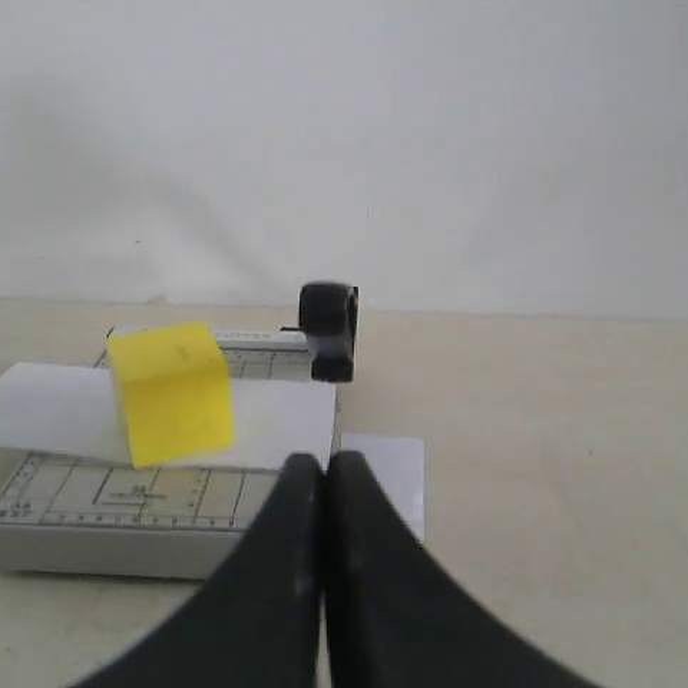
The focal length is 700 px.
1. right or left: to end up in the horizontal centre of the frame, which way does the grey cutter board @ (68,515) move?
right
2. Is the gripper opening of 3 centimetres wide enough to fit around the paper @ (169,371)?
no
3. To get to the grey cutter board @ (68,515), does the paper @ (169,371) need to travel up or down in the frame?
down
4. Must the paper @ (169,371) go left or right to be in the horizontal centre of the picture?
right
